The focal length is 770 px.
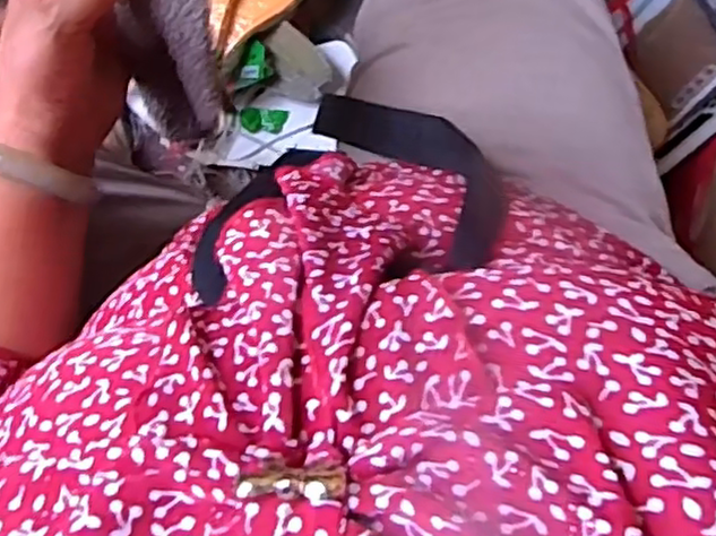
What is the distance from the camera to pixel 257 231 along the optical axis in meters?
0.301

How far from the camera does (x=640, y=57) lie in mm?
735

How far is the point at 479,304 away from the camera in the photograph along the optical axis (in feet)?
0.838

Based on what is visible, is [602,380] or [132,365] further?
[132,365]

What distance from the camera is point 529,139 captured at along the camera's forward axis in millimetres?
467

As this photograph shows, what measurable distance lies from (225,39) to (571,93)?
362mm

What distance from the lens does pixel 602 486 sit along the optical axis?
0.207 m

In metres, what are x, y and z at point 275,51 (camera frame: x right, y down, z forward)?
(-0.082, -0.215, 0.731)

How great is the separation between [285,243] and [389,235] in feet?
0.139

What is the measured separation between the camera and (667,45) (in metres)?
0.721

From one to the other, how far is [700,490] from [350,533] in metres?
0.087

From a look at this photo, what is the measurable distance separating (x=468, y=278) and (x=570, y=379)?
1.93 inches

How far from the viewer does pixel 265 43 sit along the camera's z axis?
0.731 meters

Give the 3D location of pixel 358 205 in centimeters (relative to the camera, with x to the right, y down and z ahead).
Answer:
(-0.1, -2.9, 33.2)

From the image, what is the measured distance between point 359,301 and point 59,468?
10.8 centimetres

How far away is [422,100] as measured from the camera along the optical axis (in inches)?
18.63

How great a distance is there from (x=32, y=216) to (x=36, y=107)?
5.4cm

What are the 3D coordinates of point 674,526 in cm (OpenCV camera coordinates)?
(7.5, 6.0, 20.2)

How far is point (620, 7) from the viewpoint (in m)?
0.723
